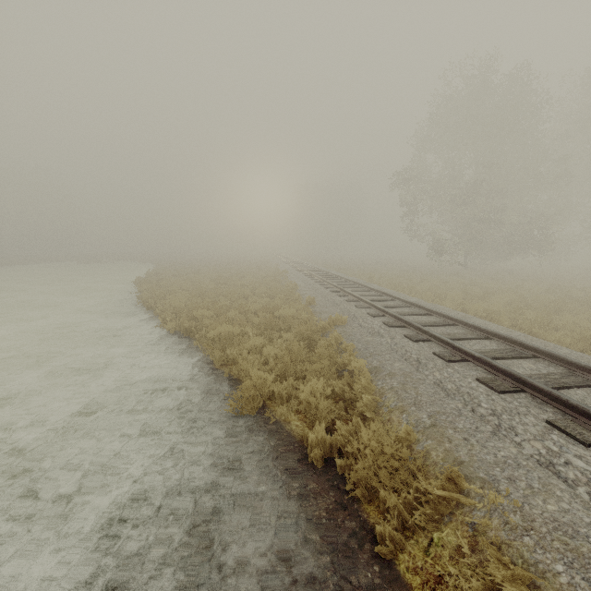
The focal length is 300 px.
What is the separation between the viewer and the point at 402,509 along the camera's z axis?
2.99m

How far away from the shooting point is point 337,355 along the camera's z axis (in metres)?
6.62

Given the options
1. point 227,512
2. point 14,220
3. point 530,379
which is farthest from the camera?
point 14,220

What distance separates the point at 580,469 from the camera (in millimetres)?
3088

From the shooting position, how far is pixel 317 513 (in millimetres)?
3307

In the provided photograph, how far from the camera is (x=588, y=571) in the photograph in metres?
2.23

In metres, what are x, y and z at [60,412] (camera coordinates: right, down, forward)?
(-4.46, 2.22, 5.61)

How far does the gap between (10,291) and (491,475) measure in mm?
28185

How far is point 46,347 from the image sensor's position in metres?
9.14

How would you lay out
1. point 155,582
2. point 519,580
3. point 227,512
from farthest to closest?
1. point 227,512
2. point 155,582
3. point 519,580

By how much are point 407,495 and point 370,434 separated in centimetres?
74

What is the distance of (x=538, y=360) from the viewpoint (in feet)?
19.3

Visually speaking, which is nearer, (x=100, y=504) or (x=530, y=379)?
(x=100, y=504)

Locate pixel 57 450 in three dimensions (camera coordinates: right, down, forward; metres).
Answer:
(-3.68, 2.40, 4.58)

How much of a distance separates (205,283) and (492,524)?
17986 millimetres

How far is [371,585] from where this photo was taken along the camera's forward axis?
262 cm

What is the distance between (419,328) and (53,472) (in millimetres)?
7487

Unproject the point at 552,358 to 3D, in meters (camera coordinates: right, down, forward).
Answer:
(4.97, 1.22, 5.71)

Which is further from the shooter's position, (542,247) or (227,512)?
(542,247)

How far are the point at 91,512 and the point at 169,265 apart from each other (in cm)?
3203

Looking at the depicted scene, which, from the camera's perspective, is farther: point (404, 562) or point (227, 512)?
point (227, 512)
